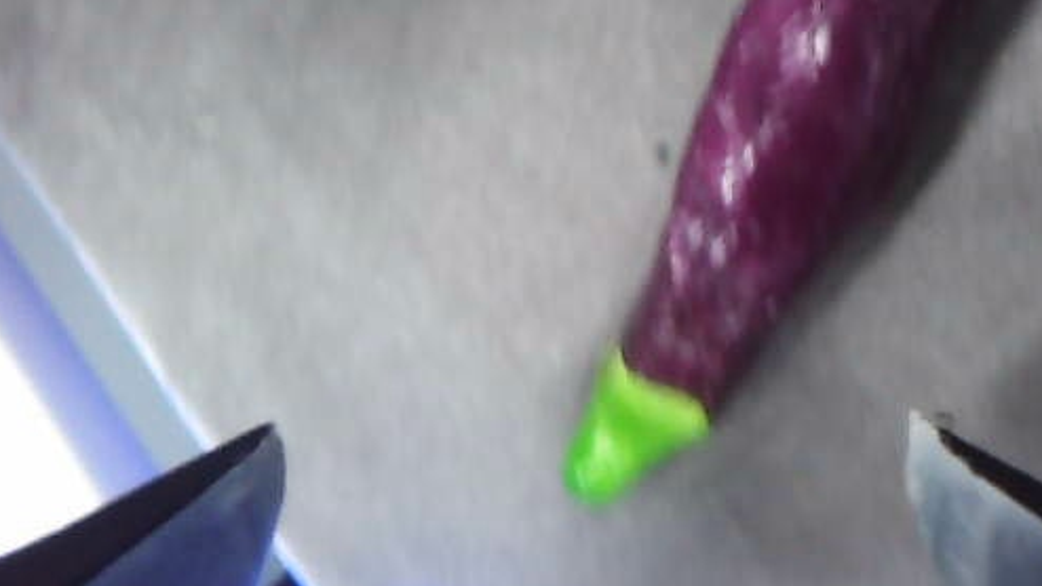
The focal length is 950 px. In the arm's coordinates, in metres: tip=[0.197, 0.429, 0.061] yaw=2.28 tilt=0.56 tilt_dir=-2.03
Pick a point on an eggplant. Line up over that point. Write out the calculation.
Eggplant: at (844, 57)
Where the gripper would land: (641, 439)
Offset right in the image: about 0.034 m
Offset up in the image: about 0.059 m
Image right, in the arm's axes = (cos(yaw), sin(yaw)) = (cos(2.28), sin(2.28)) = (-0.651, 0.759)
Image up, in the arm's axes = (-sin(yaw), cos(yaw)) = (-0.759, -0.651)
Move = offset right * image right + offset up * image up = 0.034 * (-0.651, 0.759) + 0.059 * (-0.759, -0.651) = (-0.067, -0.013) m
Goal = tip + move = (0.197, 0.429) + (-0.067, -0.013) = (0.130, 0.416) m
Distance to move = sqrt((-0.067)^2 + (-0.013)^2) = 0.068 m
Lined up already (within 0.02 m)? 0.068 >= 0.02, so no
